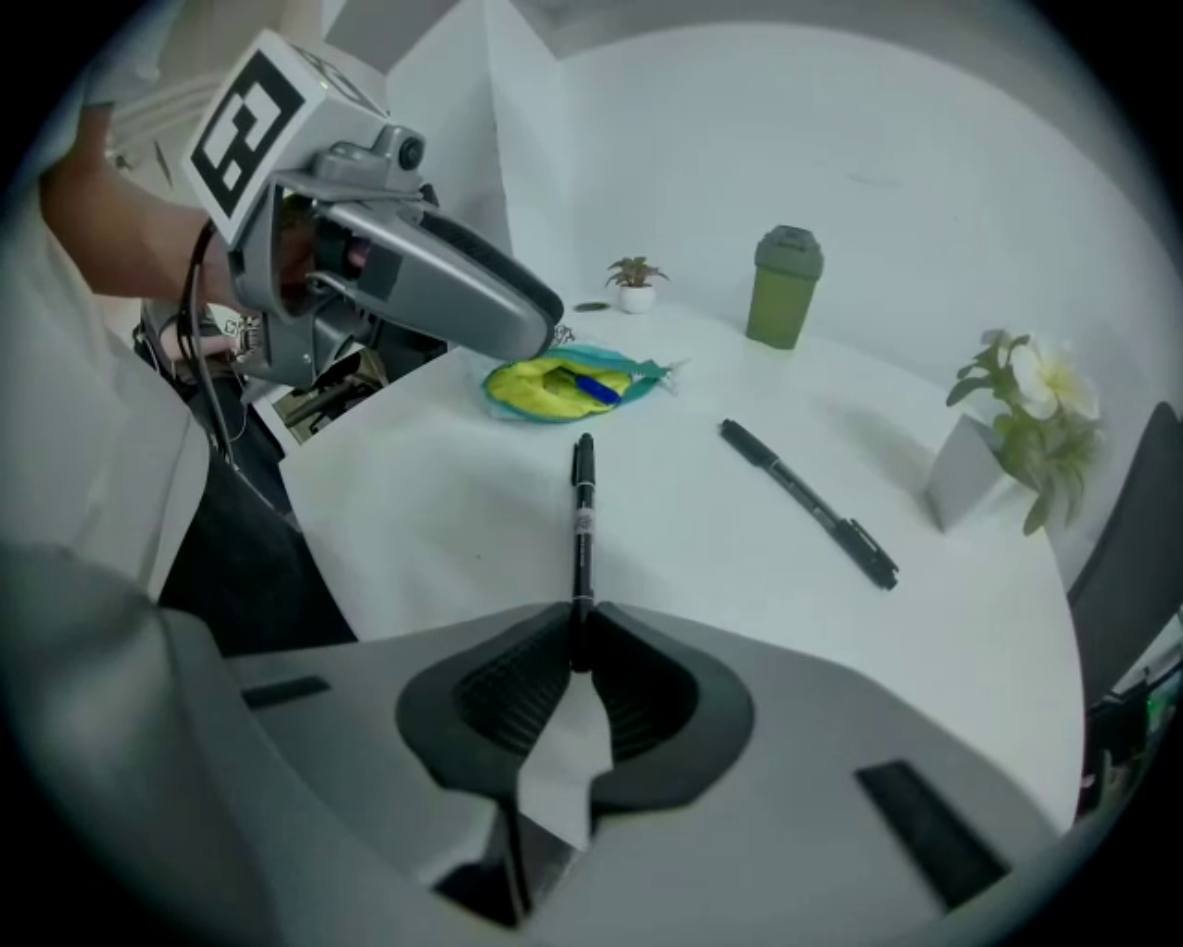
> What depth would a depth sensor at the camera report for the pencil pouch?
9 in
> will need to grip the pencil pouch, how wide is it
2 in
